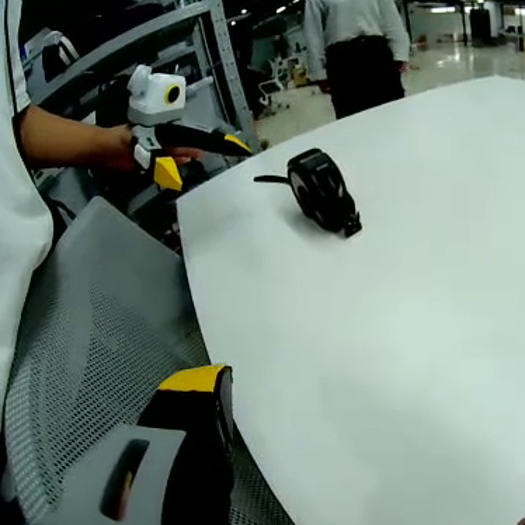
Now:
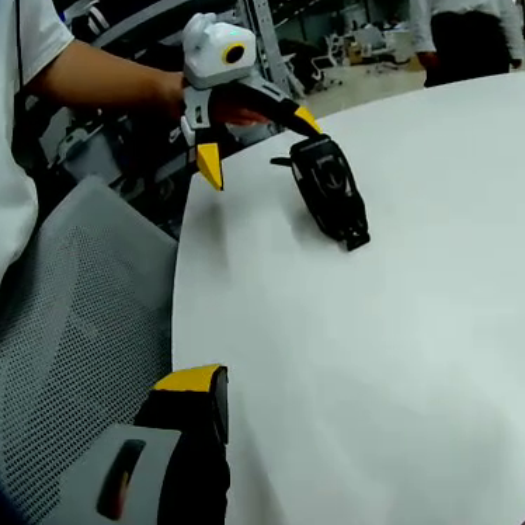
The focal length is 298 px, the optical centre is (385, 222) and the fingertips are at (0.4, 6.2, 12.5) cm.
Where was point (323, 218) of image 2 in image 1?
[322, 214]
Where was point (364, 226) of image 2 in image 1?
[356, 218]
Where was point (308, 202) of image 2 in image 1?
[303, 205]
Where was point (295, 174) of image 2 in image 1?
[293, 183]
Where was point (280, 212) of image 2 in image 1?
[277, 217]
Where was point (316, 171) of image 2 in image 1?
[316, 177]
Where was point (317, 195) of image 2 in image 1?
[316, 196]
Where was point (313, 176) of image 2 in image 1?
[314, 180]
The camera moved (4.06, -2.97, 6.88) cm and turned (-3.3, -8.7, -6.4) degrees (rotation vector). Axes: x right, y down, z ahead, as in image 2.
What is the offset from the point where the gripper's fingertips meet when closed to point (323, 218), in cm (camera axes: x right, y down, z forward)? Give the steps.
Match in image 1: (322, 214)
Lens distortion: small
With the camera's turn undone = (322, 214) rotated by (3.3, 8.7, 6.4) degrees = (370, 193)
Shift in x = 370 - 323 = 47 px
Pixels from centre = 370 - 385 = -15 px
Depth = (focal length · move right - pixels from centre · move ahead) / shift = (298 · 4.06 - (-15) · 6.88) / 47 = (1209.88 - (-103.2)) / 47 = 1313.08 / 47 = 27.9 cm
Right of the camera = (x - centre x) · depth / focal length = (323 - 385) · 27.9 / 298 = -5.8 cm
Down from the camera = (y - centre y) · depth / focal length = (218 - 222) · 27.9 / 298 = -0.4 cm
Offset = (right, down, depth) - fingertips = (-5.8, -0.4, 27.9) - (0.4, 6.2, 12.5) = (-6.2, -6.6, 15.4) cm
Between the fingers? no
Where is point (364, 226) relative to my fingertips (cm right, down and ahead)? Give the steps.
Match in image 1: (356, 218)
Lens distortion: small
With the camera's turn undone = (356, 218) rotated by (3.3, 8.7, 6.4) degrees = (403, 200)
Shift in x = 403 - 364 = 39 px
Pixels from centre = 403 - 385 = 18 px
Depth = (focal length · move right - pixels from centre · move ahead) / shift = (298 · 4.06 - 18 · 6.88) / 39 = (1209.88 - 123.84) / 39 = 1086.04 / 39 = 27.8 cm
Right of the camera = (x - centre x) · depth / focal length = (364 - 385) · 27.8 / 298 = -2.0 cm
Down from the camera = (y - centre y) · depth / focal length = (226 - 222) · 27.8 / 298 = 0.4 cm
Offset = (right, down, depth) - fingertips = (-2.0, 0.4, 27.8) - (0.4, 6.2, 12.5) = (-2.4, -5.8, 15.3) cm
Between the fingers? no
